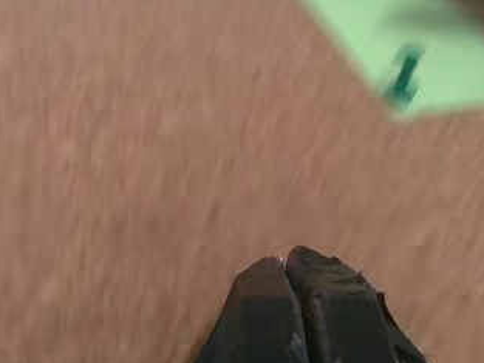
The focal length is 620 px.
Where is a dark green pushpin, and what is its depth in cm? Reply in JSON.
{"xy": [402, 90], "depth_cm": 15.7}
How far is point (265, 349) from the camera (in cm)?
6.9
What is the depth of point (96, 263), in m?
0.111
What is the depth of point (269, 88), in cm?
15.5
